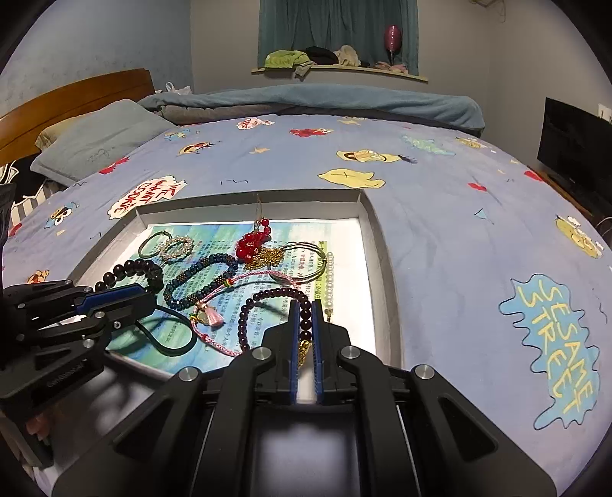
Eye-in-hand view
From where the picture was taken, the shallow white box tray near (383, 260) is about 151mm away.
From where the picture was taken, the spot at (210, 190) is about 340mm away.
From where the picture was taken, the spot at (312, 245) is about 213mm away.
From where the picture was taken, the spot at (420, 148) is about 492mm away.
From where the picture was taken, the spot at (322, 252) is about 204mm away.
From where the picture was taken, the spot at (163, 311) is about 162mm away.
The camera is separated from the spot at (345, 417) by 97mm.
